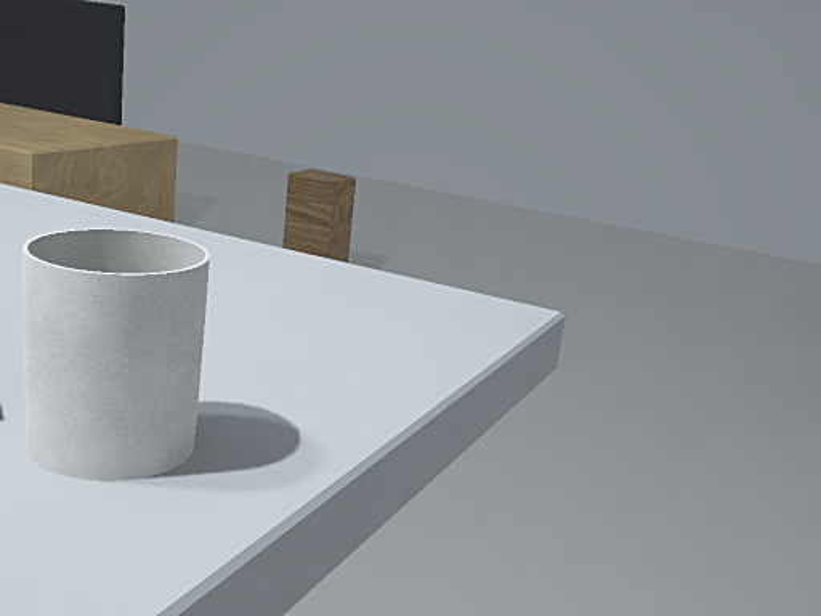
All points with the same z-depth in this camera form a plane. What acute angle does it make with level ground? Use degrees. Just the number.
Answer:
73
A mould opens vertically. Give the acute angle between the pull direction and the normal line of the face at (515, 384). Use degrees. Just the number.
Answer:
90
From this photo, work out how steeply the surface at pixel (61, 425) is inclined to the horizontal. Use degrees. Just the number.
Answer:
88
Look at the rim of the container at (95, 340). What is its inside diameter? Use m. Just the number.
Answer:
0.046
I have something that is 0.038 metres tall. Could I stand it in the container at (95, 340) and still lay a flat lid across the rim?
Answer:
Yep.
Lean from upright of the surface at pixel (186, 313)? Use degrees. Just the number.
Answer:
1
